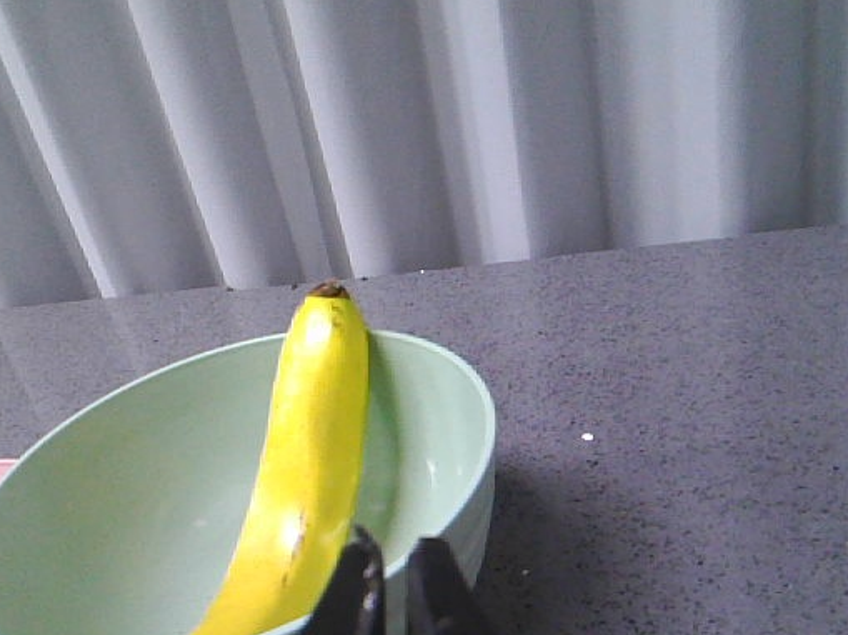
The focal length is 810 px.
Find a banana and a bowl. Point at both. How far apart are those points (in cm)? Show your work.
Banana: pixel (300, 510), depth: about 33.2 cm
Bowl: pixel (97, 552), depth: about 35.0 cm
Difference across the image: about 9.1 cm
Depth difference = 35.0 - 33.2 = 1.8 cm
Distance = sqrt(difference across the image^2 + depth difference^2) = sqrt(9.1^2 + 1.8^2) = 9.3 cm
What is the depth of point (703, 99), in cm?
57.1
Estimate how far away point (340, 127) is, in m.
0.649
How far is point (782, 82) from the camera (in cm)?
56.2
